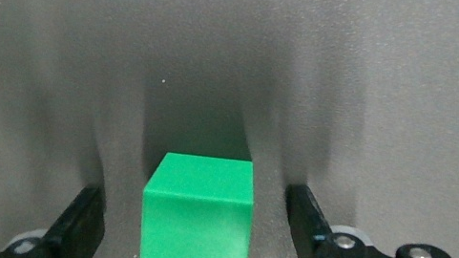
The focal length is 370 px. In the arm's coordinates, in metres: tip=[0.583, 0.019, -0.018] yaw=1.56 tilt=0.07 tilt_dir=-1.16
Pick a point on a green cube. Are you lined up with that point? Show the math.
Green cube: at (199, 233)
Spot straight below the gripper: (197, 215)
Offset right in the picture ≈ 0.008 m
Offset up in the picture ≈ 0.018 m (as if seen from straight overhead; perspective puts the point's pixel below the landing spot)
Picture right, in the arm's axes = (cos(yaw), sin(yaw)) = (cos(1.56), sin(1.56)) = (0.011, 1.000)
Picture up, in the arm's axes = (-sin(yaw), cos(yaw)) = (-1.000, 0.011)
Move = offset right × picture right + offset up × picture up = 0.008 × (0.011, 1.000) + 0.018 × (-1.000, 0.011) = (-0.018, 0.008) m
New position = tip + move = (0.583, 0.019) + (-0.018, 0.008) = (0.565, 0.027) m
Distance to move = √((-0.018)² + 0.008²) = 0.01970 m
Lined up (within 0.02 m)? 0.01970 < 0.02, so yes
